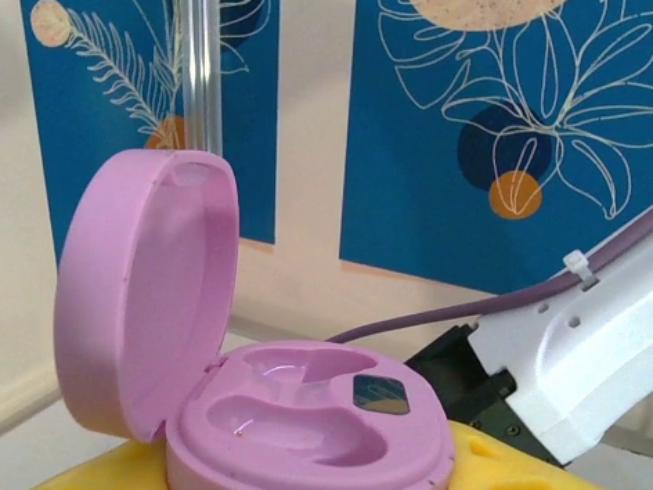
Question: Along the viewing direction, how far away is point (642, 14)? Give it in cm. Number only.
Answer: 57.3

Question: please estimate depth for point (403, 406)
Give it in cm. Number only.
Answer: 7.9

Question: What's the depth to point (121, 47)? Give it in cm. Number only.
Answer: 68.3

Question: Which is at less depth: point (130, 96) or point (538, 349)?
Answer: point (538, 349)

